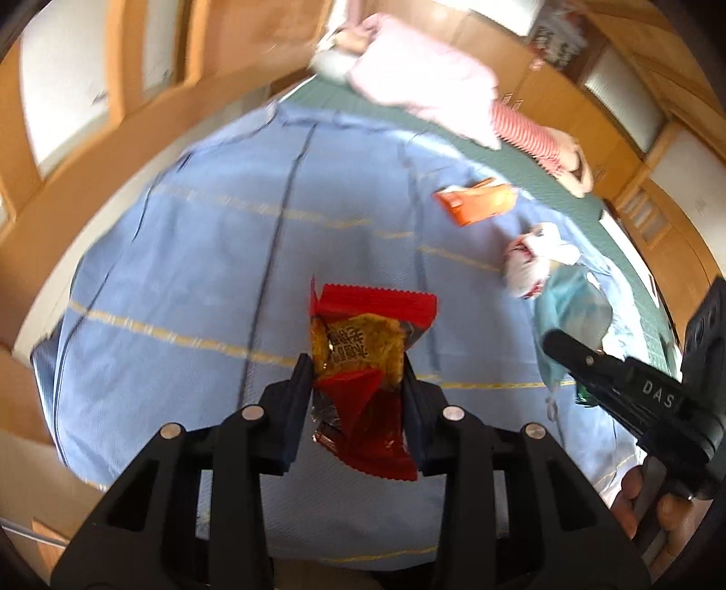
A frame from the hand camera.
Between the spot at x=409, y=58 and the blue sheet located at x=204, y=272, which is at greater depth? spot at x=409, y=58
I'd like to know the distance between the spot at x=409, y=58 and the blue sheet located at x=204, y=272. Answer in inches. 31.7
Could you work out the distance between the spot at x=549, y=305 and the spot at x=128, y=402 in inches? 11.7
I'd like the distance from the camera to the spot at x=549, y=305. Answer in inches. 6.1
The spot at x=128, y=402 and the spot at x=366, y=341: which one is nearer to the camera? spot at x=366, y=341
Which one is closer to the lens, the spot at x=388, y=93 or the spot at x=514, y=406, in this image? spot at x=514, y=406
